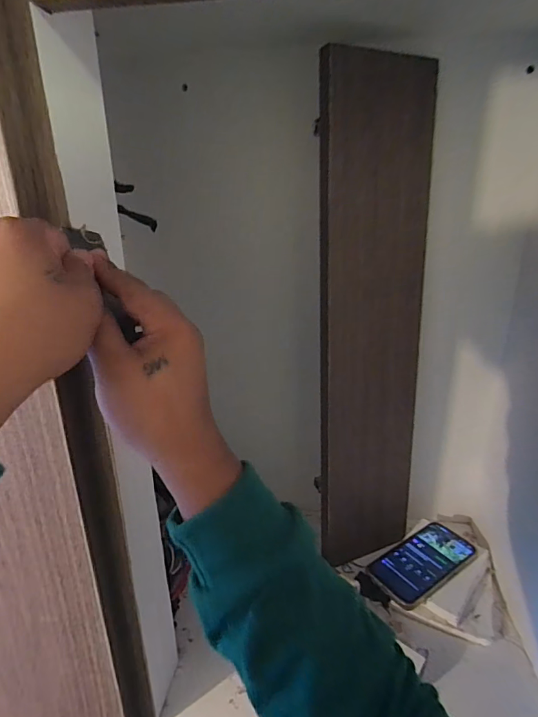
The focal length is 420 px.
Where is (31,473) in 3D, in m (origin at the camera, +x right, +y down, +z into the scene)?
(-0.185, 0.090, 0.328)

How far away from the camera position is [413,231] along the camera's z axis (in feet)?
1.807

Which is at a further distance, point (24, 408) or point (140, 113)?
point (140, 113)

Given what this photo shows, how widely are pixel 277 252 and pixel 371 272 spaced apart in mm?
163

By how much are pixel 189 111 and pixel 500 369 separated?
57.2 centimetres

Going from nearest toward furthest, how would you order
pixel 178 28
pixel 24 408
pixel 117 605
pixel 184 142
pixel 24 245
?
pixel 24 245 < pixel 24 408 < pixel 117 605 < pixel 178 28 < pixel 184 142

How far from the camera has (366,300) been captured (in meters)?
0.545

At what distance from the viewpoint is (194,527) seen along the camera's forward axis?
26.2 centimetres

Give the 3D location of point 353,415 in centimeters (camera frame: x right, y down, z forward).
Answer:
(11.8, 7.9, 58.7)

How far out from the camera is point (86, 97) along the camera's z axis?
308mm

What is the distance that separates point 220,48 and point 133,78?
0.387 ft

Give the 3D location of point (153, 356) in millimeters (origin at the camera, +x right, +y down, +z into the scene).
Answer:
(-70, -1, 253)

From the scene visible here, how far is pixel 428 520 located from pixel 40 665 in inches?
22.62

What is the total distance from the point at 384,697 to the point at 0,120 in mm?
406

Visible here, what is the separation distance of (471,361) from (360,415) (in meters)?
0.229

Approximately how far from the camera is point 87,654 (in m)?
0.396

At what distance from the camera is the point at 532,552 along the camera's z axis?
532 mm

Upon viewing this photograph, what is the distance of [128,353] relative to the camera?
0.253 meters

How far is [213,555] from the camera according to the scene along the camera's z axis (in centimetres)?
26.1

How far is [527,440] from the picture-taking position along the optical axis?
54.4 centimetres

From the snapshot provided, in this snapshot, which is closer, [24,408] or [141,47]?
[24,408]

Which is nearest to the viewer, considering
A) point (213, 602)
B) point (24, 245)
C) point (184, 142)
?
point (24, 245)

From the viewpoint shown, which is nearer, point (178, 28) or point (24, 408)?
point (24, 408)
